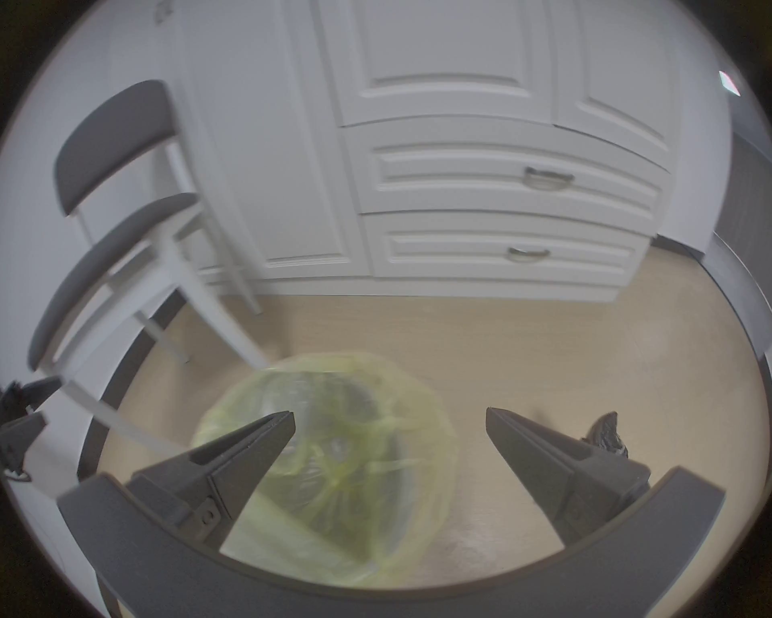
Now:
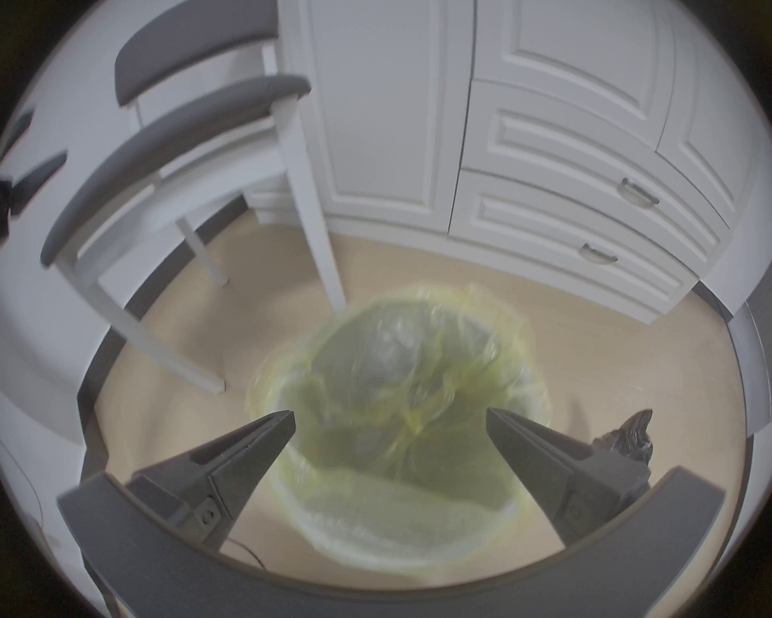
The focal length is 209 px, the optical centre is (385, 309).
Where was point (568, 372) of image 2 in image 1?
[522, 383]
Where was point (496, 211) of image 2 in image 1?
[407, 244]
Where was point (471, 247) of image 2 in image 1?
[399, 282]
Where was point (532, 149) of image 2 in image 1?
[419, 175]
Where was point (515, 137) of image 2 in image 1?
[399, 169]
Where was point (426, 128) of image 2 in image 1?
[318, 186]
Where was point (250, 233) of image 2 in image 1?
hidden
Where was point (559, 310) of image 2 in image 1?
[503, 319]
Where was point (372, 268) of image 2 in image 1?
[311, 324]
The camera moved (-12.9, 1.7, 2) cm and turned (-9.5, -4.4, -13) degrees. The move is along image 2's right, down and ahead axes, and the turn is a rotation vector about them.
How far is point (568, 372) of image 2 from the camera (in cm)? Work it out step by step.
In image 1: (522, 383)
Lens distortion: too large to triangulate
Depth by eye ≈ 37.1 cm
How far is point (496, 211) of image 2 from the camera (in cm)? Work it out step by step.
In image 1: (407, 244)
Lens distortion: too large to triangulate
Depth by eye ≈ 42.8 cm
